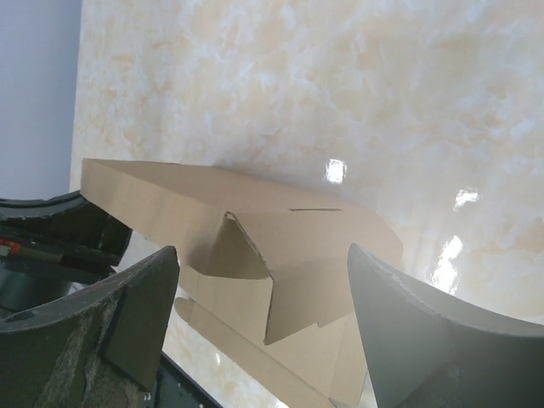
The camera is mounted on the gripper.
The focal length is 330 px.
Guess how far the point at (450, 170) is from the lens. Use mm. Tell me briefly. The camera depth at the point at (450, 170) is 223 millimetres.
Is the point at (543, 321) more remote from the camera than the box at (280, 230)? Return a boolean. true
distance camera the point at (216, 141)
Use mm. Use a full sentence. The range from the camera to the point at (216, 141) is 364 millimetres.
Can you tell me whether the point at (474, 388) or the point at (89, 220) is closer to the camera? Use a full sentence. Between the point at (474, 388) and the point at (89, 220), the one closer to the camera is the point at (474, 388).
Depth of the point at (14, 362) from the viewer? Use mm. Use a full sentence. From the lens, the point at (14, 362) is about 52 millimetres away.
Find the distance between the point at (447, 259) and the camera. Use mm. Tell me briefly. The depth of the point at (447, 259) is 226 millimetres.
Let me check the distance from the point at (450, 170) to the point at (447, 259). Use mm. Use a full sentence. The point at (450, 170) and the point at (447, 259) sit about 60 millimetres from each other.
